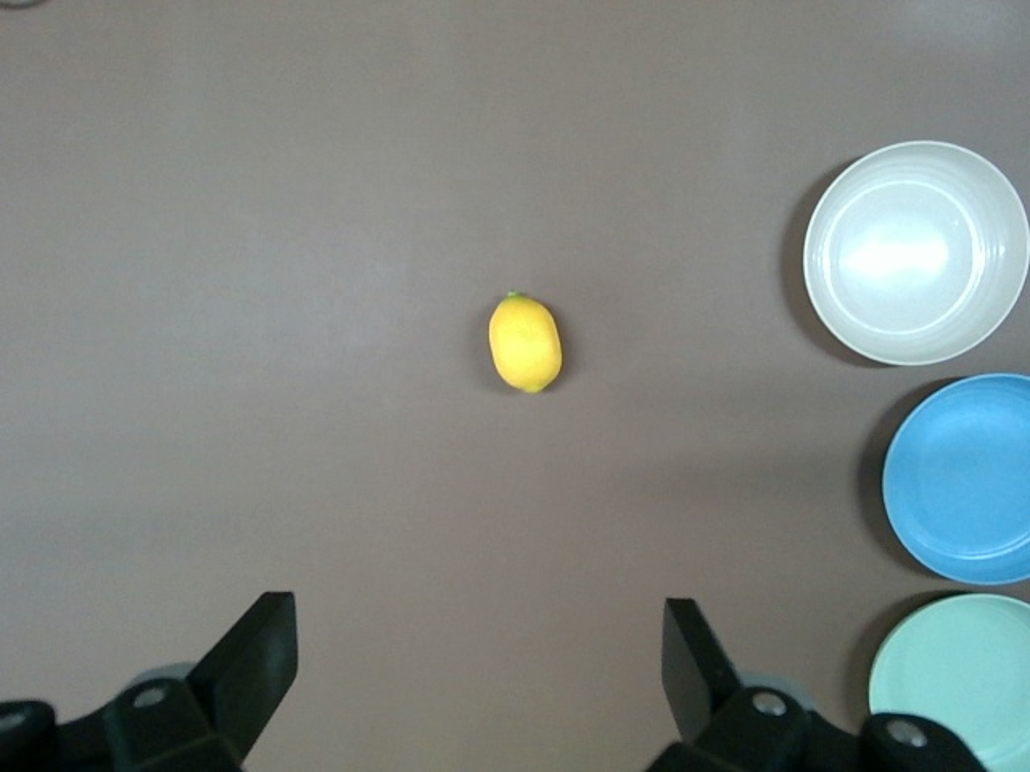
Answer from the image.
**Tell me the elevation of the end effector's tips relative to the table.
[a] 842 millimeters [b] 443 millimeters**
b

